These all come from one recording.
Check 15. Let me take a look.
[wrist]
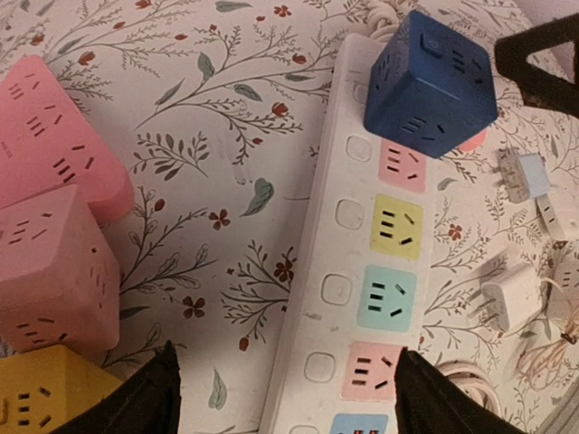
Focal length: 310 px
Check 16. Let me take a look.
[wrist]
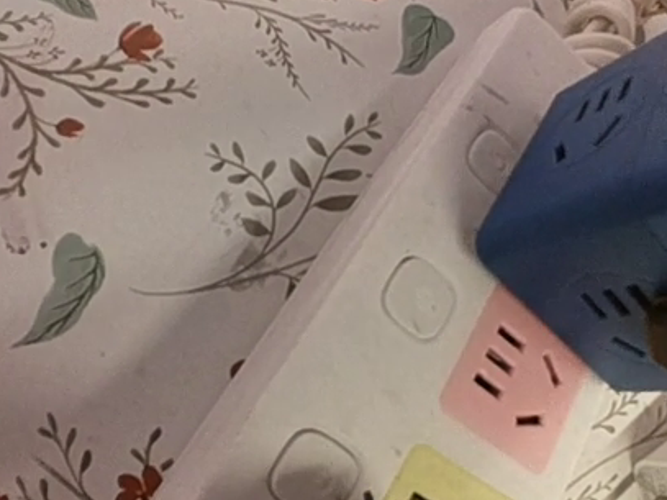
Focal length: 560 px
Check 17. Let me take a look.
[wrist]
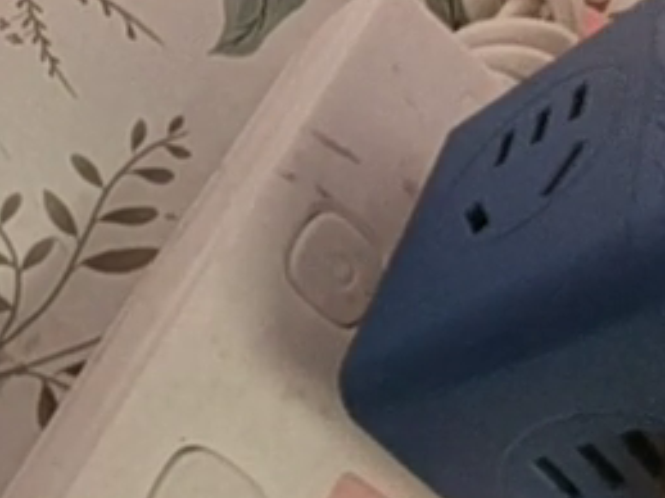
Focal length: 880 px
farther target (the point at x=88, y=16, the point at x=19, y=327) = the point at x=88, y=16
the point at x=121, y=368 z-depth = 10 cm
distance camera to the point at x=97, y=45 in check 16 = 13 cm
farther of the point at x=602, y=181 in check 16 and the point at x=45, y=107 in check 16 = the point at x=45, y=107 in check 16
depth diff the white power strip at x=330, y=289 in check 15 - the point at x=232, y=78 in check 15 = -5 cm
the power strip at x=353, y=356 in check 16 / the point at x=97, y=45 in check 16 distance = 10 cm
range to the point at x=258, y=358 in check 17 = 11 cm
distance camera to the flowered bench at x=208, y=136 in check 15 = 19 cm
